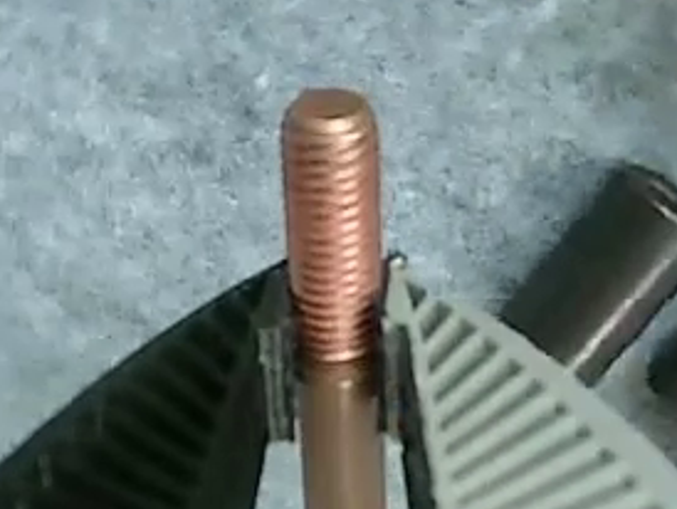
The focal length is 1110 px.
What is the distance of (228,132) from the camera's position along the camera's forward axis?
0.169 m

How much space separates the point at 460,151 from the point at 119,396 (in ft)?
0.258

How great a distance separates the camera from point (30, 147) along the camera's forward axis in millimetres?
170

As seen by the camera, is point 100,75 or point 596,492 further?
point 100,75

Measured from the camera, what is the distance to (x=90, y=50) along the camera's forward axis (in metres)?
0.163

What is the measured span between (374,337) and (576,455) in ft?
0.098

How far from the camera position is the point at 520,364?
11.1 centimetres

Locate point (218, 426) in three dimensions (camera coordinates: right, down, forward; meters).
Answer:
(-0.011, 0.016, 0.107)

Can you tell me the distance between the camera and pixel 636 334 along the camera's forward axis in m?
0.171

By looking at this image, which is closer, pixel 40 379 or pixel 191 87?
pixel 191 87

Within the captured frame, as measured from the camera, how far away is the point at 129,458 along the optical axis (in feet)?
0.336

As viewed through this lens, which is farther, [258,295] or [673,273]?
[673,273]

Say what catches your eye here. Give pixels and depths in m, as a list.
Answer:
- bolt (329, 186): 0.112 m

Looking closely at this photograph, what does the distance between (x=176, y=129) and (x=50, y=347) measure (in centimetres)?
4.5

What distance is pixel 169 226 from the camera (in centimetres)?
17.7

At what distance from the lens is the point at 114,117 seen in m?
0.168

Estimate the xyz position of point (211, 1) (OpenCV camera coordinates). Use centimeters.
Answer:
(-1.9, -3.7, 16.0)
